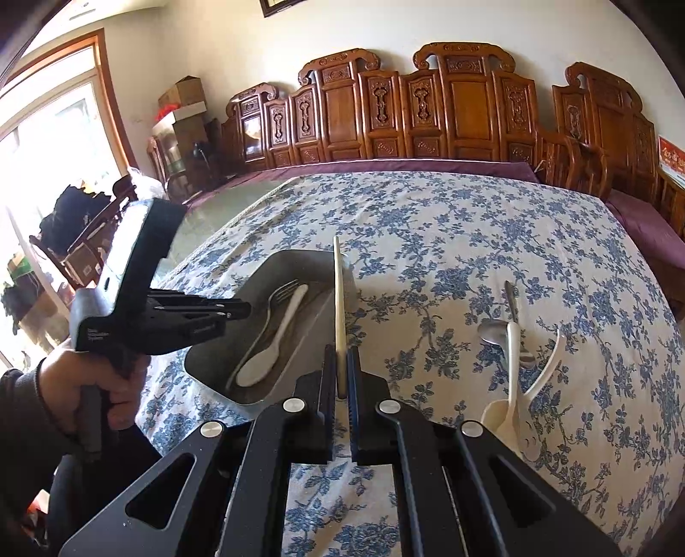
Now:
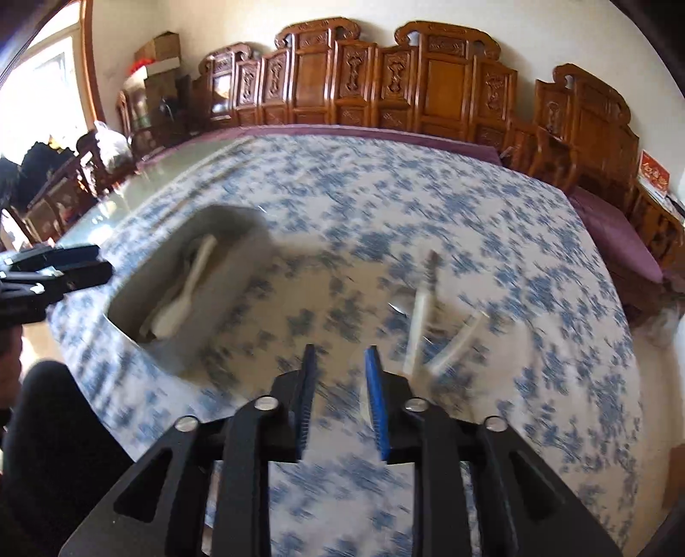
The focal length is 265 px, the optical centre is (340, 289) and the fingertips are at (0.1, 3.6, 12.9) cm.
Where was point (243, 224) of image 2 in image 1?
[323, 268]
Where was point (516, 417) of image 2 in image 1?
[596, 425]
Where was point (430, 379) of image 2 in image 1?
[529, 405]
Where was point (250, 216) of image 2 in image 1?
[328, 259]
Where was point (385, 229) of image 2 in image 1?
[458, 264]
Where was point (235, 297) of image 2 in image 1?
[328, 344]
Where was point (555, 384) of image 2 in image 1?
[625, 390]
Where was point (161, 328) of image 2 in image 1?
[249, 379]
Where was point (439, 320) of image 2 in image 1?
[526, 348]
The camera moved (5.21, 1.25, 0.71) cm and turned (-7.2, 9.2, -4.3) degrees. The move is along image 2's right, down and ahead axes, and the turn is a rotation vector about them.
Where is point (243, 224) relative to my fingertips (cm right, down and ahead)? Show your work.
Same point in image 1: (323, 268)
Lens distortion: too large to triangulate
Depth: about 32.8 cm
Right of the camera: about -13.0 cm
Down from the camera: about -8.7 cm
Offset = (right, down, depth) - fingertips = (-13.0, -8.7, 32.8) - (0.1, 3.6, 12.9) = (-13.1, -12.3, 19.9) cm
If I closed now, would that point be between the fingertips? no
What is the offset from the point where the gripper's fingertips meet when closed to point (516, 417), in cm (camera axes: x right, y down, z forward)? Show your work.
Same point in image 1: (596, 425)
Lens distortion: too large to triangulate
Depth: about 17.4 cm
Right of the camera: about 15.5 cm
Down from the camera: about 11.3 cm
Offset = (right, down, depth) - fingertips = (15.5, 11.3, 17.4) - (0.1, 3.6, 12.9) = (15.4, 7.7, 4.5) cm
If I closed now, would that point be between the fingertips? no
